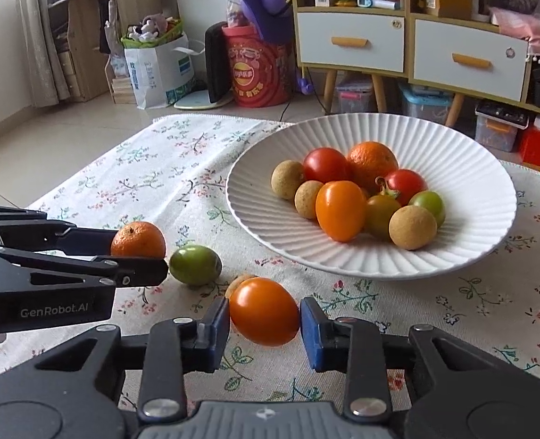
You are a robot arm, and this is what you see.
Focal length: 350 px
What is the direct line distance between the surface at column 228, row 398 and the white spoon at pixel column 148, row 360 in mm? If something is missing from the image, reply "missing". missing
Give the depth of the orange tomato at pixel column 264, row 310 relative to the camera. I need it in mm. If something is missing from the image, reply "missing". 135 millimeters
